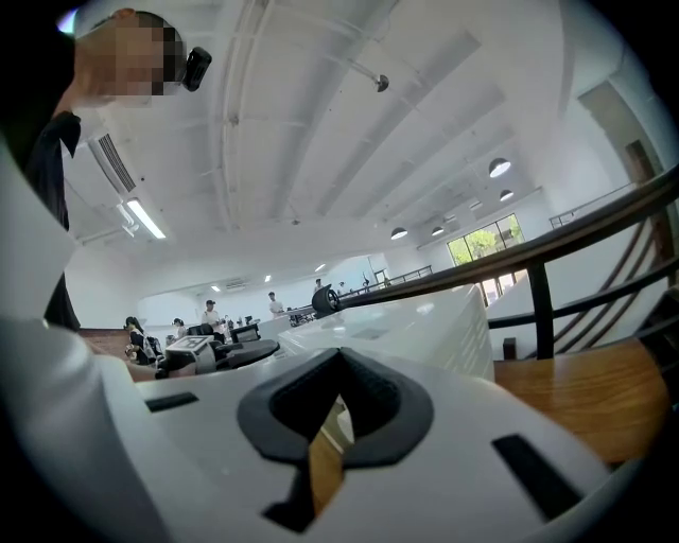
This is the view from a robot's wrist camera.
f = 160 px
which one closer to camera, the surface at (205, 185) or the surface at (422, 209)? -> the surface at (205, 185)
How far back from the lens is the surface at (221, 230)? -> 3.33m
please estimate depth for the surface at (320, 224) -> 4.68m
Length of the straight line joining the surface at (453, 226) and the surface at (221, 230)? -> 7.20m
